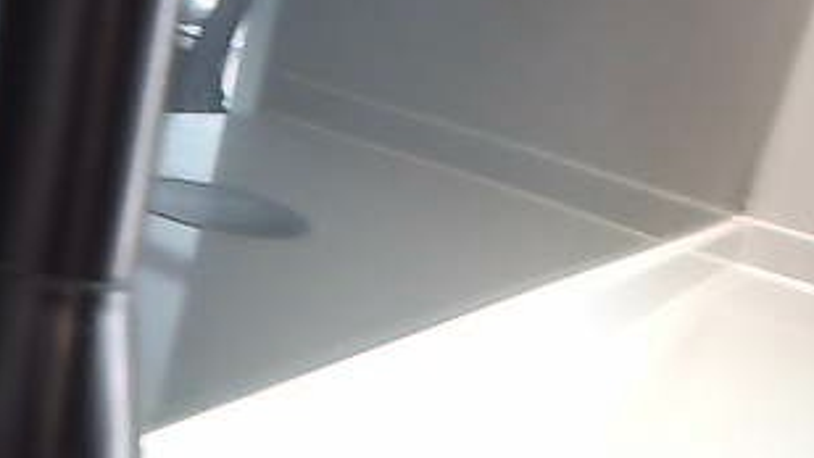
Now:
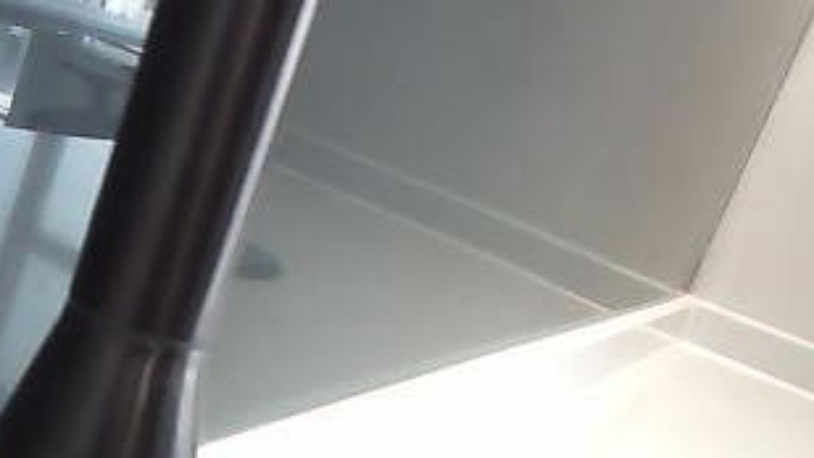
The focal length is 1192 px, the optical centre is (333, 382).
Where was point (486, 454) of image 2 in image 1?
[535, 398]
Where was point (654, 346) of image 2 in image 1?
[708, 270]
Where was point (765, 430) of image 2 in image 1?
out of view
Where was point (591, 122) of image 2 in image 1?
[618, 38]
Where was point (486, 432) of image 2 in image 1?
[533, 376]
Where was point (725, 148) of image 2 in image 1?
[769, 59]
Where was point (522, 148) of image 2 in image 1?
[544, 71]
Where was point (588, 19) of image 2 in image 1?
out of view
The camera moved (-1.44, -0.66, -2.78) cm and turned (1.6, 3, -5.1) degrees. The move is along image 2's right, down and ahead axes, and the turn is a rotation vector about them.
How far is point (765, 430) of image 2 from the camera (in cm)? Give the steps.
Match in image 1: out of view, so can't triangulate
Estimated depth ≈ 105.8 cm
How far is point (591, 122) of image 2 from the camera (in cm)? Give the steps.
Match in image 1: (618, 38)
Lens distortion: small
Without the rotation = (618, 38) rotated by (-1.6, -3, 5.1) degrees = (578, 101)
Shift in y = 101 − 122 = -21 px
Pixels from centre = 101 − 382 = -281 px
Depth = (focal length × move down − pixels from centre × move ahead) / shift = (1192 × (-0.66) − (-281) × (-2.78)) / (-21) = (-786.72 − 781.18) / (-21) = -1567.9 / (-21) = 74.7 cm
